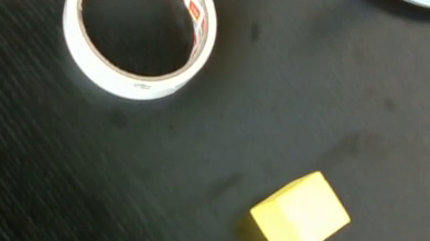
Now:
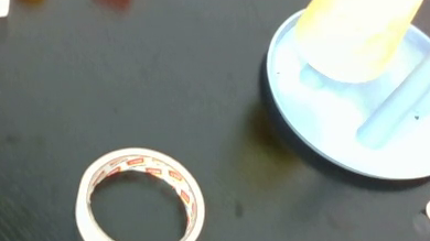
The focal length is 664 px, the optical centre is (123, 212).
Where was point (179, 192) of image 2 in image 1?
[187, 3]
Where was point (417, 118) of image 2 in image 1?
out of view
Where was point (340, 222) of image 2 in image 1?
[366, 55]
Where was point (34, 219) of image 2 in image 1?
[14, 25]
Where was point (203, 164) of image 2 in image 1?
out of view
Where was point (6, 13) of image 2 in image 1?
out of view
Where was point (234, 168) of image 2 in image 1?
out of view
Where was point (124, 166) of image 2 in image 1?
out of view
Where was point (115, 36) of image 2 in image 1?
out of view
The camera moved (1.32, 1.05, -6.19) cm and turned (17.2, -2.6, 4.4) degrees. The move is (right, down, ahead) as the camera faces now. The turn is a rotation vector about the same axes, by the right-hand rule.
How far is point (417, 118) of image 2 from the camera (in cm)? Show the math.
Same point in image 1: out of view, so can't triangulate
Depth by eye ≈ 60.8 cm
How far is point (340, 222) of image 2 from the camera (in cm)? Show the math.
Same point in image 1: (366, 55)
Lens distortion: small
Without the rotation = (366, 55) rotated by (-17.2, 2.6, -4.4) degrees = (388, 237)
Shift in x = 388 - 340 = 48 px
Pixels from centre = 388 - 123 = 265 px
Depth = (focal length · move right - pixels from centre · move ahead) / shift = (664 · 1.32 - 265 · (-6.19)) / 48 = (876.48 - (-1640.35)) / 48 = 2516.83 / 48 = 52.4 cm
